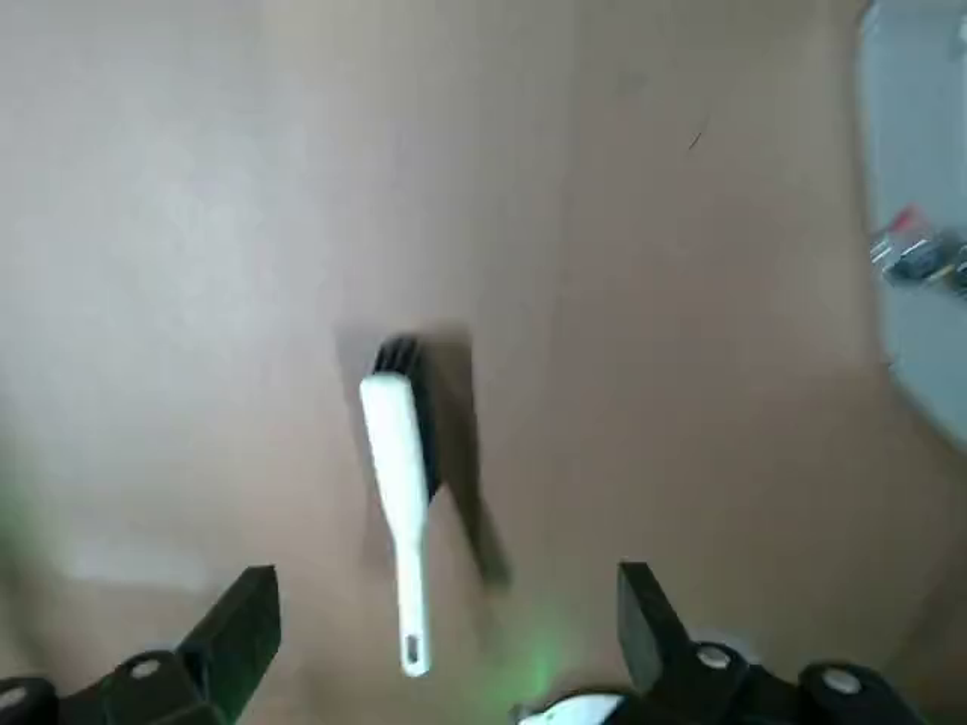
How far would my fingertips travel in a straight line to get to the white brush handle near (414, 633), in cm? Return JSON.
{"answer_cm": 38.2}
